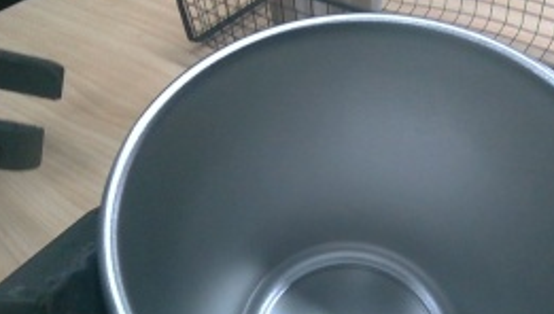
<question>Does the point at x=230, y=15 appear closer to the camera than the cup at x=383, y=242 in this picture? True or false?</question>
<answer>false</answer>
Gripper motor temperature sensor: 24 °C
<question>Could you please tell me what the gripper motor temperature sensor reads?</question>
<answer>The gripper motor temperature sensor reads 24 °C.</answer>
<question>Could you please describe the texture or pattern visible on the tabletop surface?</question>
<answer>The surface has a light wood-grain pattern.</answer>
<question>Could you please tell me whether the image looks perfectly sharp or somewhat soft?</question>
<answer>The image looks somewhat soft and slightly blurry.</answer>
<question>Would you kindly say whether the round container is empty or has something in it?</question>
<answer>The round container appears to be empty.</answer>
